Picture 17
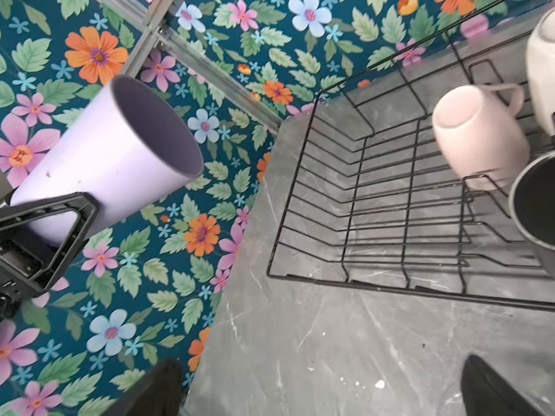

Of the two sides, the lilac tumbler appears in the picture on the left.
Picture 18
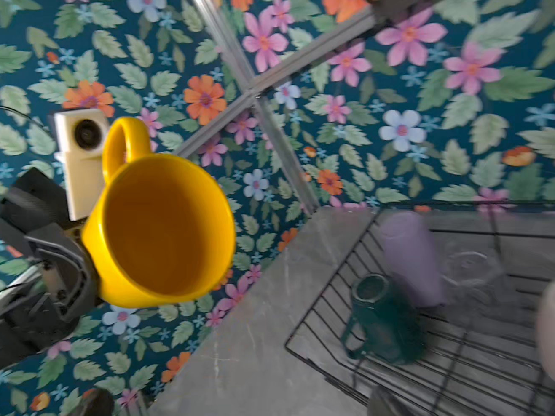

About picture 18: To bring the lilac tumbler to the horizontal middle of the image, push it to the left.
